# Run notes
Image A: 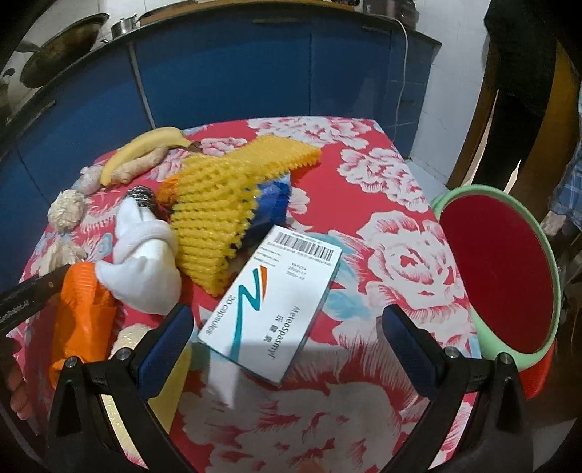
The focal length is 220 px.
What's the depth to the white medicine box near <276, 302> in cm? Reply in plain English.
11 centimetres or so.

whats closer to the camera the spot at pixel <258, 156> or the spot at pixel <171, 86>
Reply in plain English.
The spot at pixel <258, 156> is the nearer one.

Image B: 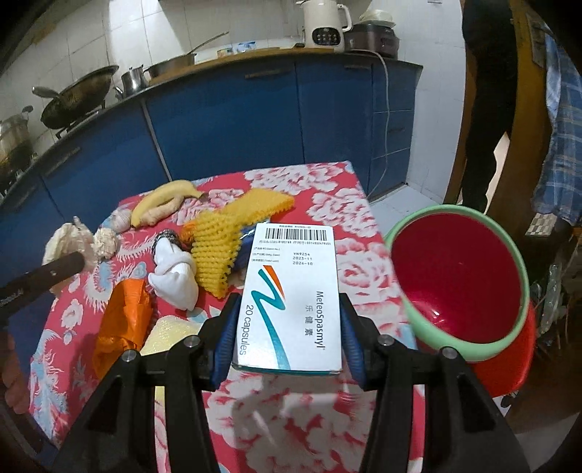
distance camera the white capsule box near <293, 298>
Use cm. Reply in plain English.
Approximately 11 centimetres.

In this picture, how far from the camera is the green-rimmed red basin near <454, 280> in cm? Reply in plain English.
About 35 centimetres from the camera.

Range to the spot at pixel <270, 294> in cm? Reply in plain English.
Close to 11 centimetres.

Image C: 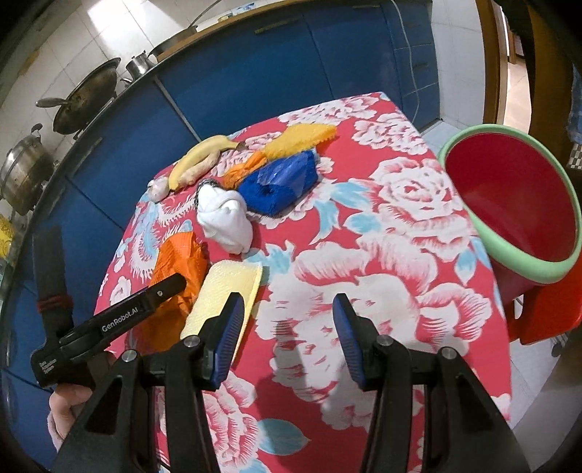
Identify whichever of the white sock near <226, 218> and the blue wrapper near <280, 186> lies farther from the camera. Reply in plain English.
The blue wrapper is farther.

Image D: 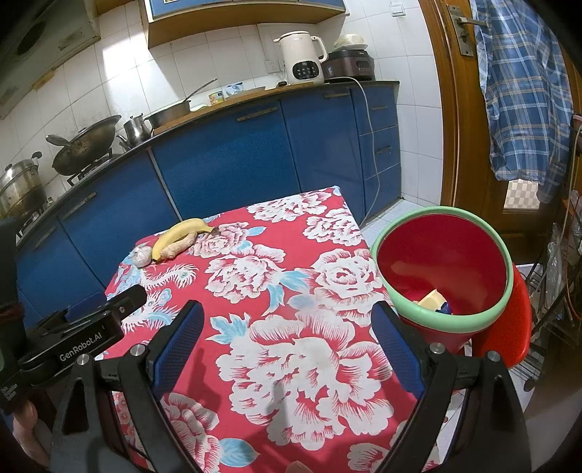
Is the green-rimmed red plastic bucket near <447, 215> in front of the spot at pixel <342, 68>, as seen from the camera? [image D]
yes

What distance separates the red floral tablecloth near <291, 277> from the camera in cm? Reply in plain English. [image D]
That's 30 centimetres.

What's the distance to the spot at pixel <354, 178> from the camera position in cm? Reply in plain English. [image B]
Depth: 36 centimetres.

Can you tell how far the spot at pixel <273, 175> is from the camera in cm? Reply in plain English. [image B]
40 centimetres, roughly.

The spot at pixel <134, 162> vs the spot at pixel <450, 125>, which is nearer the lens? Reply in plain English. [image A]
The spot at pixel <134, 162> is closest.

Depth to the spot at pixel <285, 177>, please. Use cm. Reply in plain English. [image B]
Close to 39 centimetres.

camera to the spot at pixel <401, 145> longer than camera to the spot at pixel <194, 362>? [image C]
yes

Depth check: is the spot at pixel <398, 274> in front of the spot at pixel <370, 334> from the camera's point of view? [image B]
no

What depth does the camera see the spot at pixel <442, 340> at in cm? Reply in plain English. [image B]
Depth: 16 centimetres.

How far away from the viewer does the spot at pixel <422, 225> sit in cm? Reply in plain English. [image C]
Looks like 16 centimetres.

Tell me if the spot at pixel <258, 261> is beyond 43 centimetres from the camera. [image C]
no

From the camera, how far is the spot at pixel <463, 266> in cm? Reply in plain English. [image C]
That's 13 centimetres.

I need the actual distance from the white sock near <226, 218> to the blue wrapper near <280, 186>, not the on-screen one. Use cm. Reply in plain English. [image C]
Approximately 7 centimetres.

